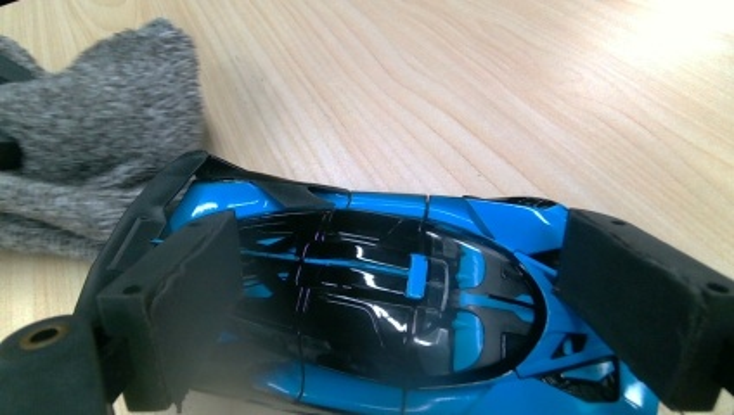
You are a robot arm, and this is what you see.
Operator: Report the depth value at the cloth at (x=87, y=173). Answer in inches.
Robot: 5.5
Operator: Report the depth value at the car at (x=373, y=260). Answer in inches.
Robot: 3.8
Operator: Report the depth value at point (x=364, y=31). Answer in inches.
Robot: 8.2
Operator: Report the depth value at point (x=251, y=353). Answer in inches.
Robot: 3.3
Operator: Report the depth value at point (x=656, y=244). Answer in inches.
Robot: 2.8
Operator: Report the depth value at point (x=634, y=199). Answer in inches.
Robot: 5.2
